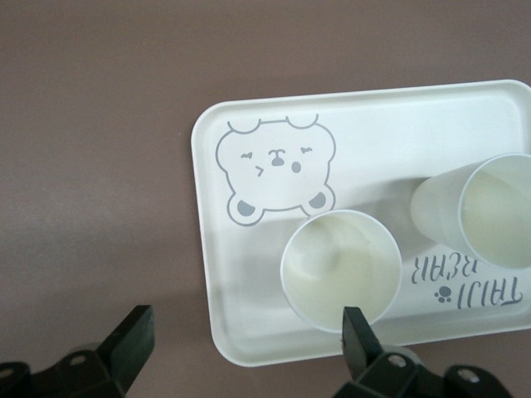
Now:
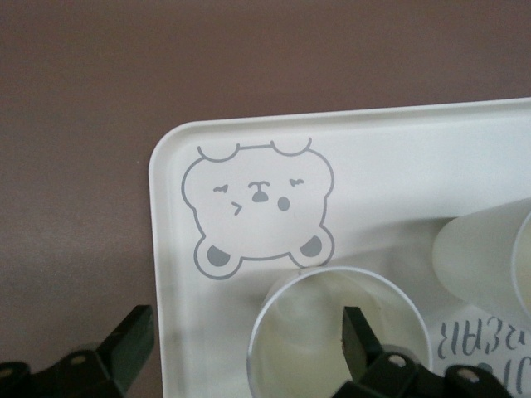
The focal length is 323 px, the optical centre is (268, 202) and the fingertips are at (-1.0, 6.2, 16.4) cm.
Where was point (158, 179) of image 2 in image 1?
[198, 150]
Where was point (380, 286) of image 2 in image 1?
[370, 228]
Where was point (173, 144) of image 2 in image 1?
[209, 120]
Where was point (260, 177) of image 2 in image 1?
[277, 146]
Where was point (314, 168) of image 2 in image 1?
[320, 139]
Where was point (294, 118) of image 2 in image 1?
[304, 98]
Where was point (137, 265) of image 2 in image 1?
[183, 216]
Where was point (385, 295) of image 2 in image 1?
[373, 235]
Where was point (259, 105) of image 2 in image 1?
[276, 87]
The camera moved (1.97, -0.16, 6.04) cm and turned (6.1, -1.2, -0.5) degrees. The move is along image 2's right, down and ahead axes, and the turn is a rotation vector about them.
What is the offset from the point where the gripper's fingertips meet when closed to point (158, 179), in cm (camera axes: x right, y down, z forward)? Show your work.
In image 1: (198, 150)
Lens distortion: small
Without the rotation = (198, 150) rotated by (-6.1, 1.2, 0.5) degrees = (206, 184)
Parallax in x = 206 − 158 = 48 px
Pixels from centre = 206 − 268 = -62 px
Depth = (focal length × move right − pixels from centre × move ahead) ÷ parallax = (323 × 1.97 − (-62) × 6.04) ÷ 48 = (636.31 − (-374.48)) ÷ 48 = 1010.79 ÷ 48 = 21.1 cm
Right of the camera = (x − centre x) × depth ÷ focal length = (158 − 268) × 21.1 ÷ 323 = -7.2 cm
Down from the camera = (y − centre y) × depth ÷ focal length = (179 − 202) × 21.1 ÷ 323 = -1.5 cm
From the fingertips = (right, down, depth) − fingertips = (-7.2, -1.5, 21.1) − (-1.0, 6.2, 16.4) = (-6.2, -7.7, 4.7) cm
Would closing now pinch that exact spot? no
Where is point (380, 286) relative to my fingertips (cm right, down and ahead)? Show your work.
In image 1: (370, 228)
Lens distortion: small
Without the rotation = (370, 228) rotated by (-6.1, 1.2, 0.5) degrees = (379, 264)
Parallax in y = 264 − 286 = -22 px
Pixels from centre = 264 − 202 = 62 px
Depth = (focal length × move down − pixels from centre × move ahead) ÷ parallax = (323 × (-0.16) − 62 × 6.04) ÷ (-22) = (-51.68 − 374.48) ÷ (-22) = -426.16 ÷ (-22) = 19.4 cm
Right of the camera = (x − centre x) × depth ÷ focal length = (380 − 268) × 19.4 ÷ 323 = 6.7 cm
Down from the camera = (y − centre y) × depth ÷ focal length = (286 − 202) × 19.4 ÷ 323 = 5.0 cm
From the fingertips = (right, down, depth) − fingertips = (6.7, 5.0, 19.4) − (-1.0, 6.2, 16.4) = (7.7, -1.2, 3.0) cm
Would closing now pinch that exact spot? no
